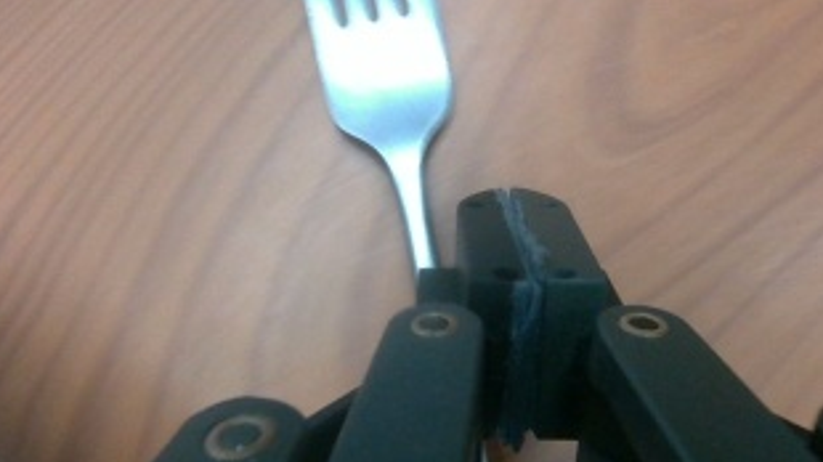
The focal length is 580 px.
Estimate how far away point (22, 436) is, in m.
0.103
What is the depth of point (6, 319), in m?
0.103
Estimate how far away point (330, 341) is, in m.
0.108
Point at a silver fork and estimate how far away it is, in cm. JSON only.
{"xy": [370, 11], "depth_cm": 10.8}
